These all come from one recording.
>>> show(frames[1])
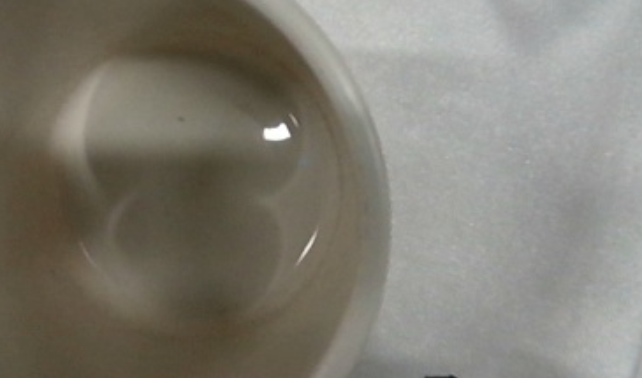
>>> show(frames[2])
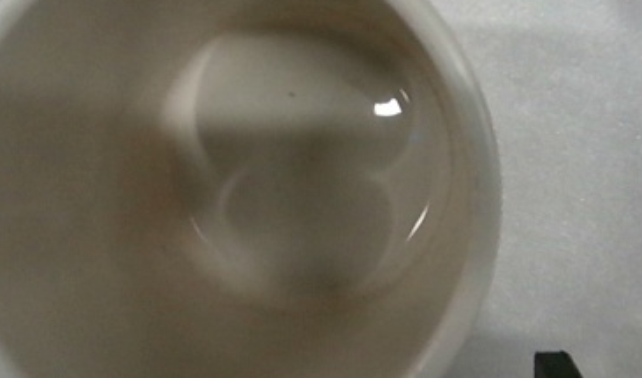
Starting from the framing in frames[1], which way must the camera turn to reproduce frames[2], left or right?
left
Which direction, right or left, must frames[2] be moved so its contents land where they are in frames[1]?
left
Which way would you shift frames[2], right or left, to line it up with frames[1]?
left
